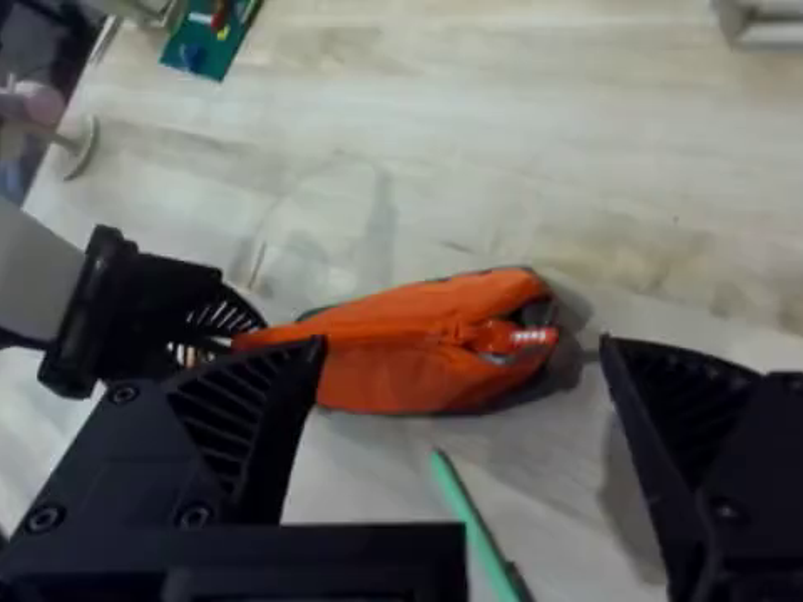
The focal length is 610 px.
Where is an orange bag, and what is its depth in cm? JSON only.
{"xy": [442, 341], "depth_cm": 33.4}
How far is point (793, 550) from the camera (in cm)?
9.8
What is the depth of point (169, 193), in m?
0.692
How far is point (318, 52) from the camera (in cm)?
61.3
